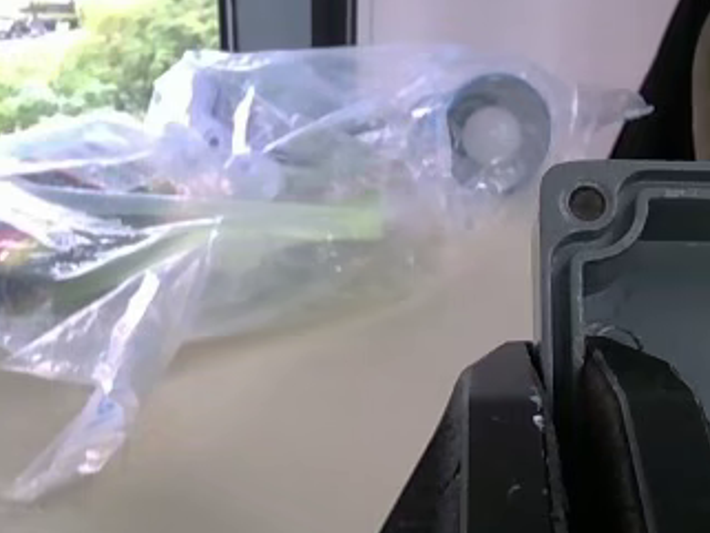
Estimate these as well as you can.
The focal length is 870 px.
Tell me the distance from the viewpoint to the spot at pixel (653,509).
6.0 centimetres
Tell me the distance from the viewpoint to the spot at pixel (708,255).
10.6 centimetres
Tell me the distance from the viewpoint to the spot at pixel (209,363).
41.3 centimetres
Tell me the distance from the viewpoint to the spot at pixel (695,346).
10.3 centimetres
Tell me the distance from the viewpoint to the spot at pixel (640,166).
9.8 centimetres
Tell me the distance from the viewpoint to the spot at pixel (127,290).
41.1 centimetres
